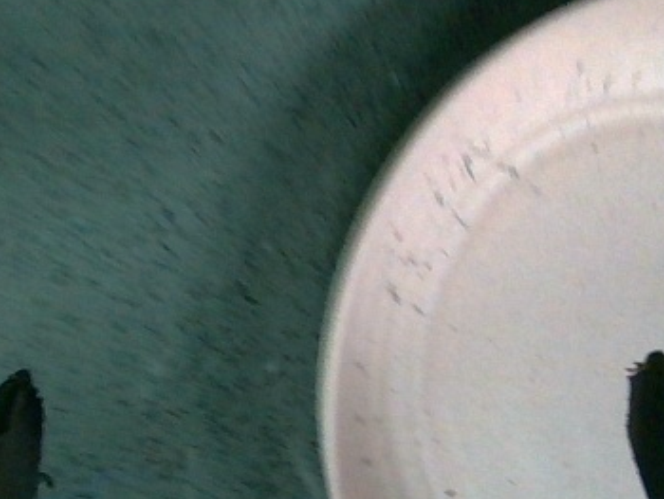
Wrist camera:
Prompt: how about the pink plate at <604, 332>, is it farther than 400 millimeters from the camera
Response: Nope.

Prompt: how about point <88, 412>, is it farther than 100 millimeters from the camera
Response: Yep.

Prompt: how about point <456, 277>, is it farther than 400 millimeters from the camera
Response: Nope.

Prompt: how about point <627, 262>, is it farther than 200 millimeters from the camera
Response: Yep.

